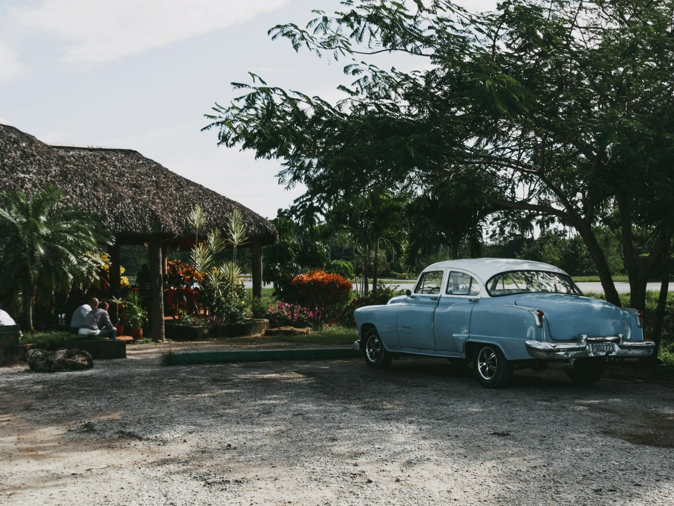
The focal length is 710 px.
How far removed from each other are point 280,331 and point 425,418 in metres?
12.0

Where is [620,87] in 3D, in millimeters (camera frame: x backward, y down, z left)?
(-12026, -2793, -4789)

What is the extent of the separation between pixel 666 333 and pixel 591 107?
13099mm

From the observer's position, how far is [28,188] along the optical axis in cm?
1558

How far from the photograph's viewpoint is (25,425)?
773 centimetres

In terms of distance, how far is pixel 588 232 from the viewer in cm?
1344

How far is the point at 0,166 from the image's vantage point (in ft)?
52.2

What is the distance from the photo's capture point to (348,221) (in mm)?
22435

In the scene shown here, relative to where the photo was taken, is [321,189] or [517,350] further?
[321,189]

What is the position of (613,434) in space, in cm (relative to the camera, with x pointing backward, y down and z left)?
(-684, 174, -265)

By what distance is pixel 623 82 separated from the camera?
39.6 feet

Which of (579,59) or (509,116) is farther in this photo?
(579,59)

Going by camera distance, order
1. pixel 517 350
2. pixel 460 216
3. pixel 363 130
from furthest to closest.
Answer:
pixel 460 216 > pixel 363 130 > pixel 517 350

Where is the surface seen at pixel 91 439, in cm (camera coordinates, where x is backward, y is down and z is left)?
(-691, 180, 237)

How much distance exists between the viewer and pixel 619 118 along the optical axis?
33.5 ft

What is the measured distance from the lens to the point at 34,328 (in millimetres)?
17134

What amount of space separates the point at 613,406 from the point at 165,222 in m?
11.6

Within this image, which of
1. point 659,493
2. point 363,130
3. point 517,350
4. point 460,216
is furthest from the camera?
point 460,216

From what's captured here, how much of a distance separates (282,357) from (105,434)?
6.36 metres

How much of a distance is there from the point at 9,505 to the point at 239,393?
183 inches

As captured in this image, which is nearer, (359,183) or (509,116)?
(509,116)

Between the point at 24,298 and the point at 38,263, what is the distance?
0.91 m

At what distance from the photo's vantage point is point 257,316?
66.4 ft
